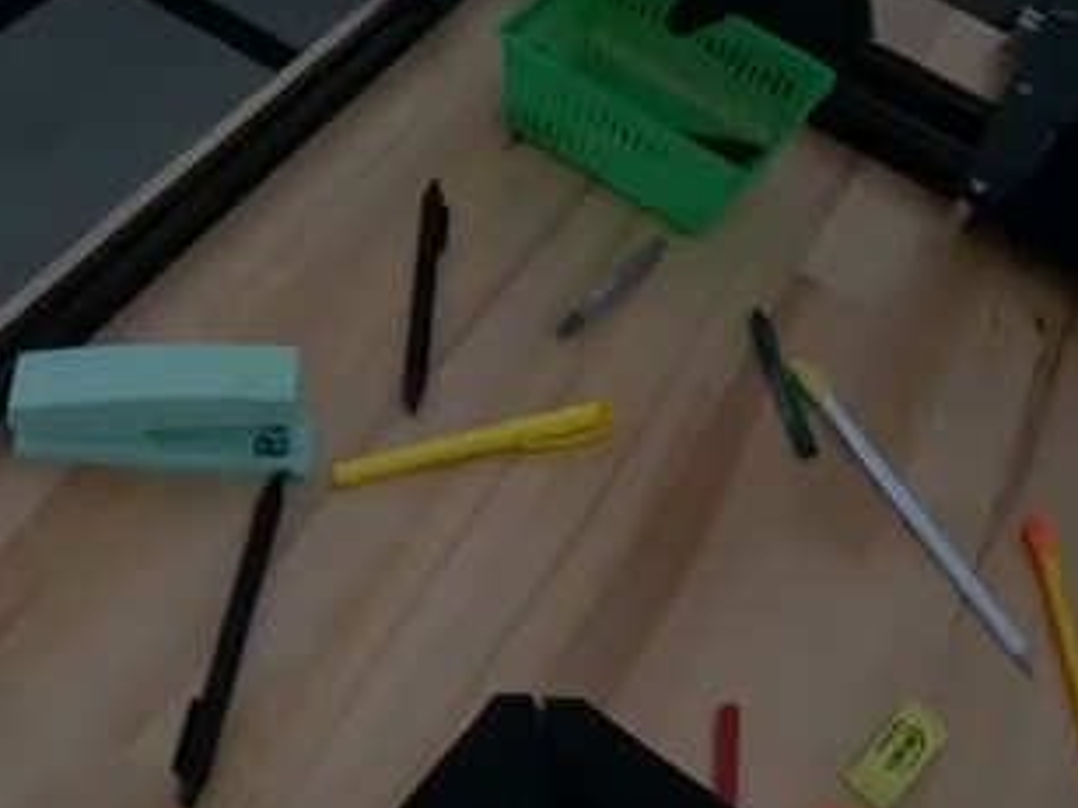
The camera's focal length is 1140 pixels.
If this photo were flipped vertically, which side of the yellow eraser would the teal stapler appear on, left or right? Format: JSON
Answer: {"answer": "left"}
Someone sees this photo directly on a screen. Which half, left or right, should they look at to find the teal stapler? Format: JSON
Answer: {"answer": "left"}
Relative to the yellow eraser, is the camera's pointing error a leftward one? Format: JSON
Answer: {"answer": "yes"}
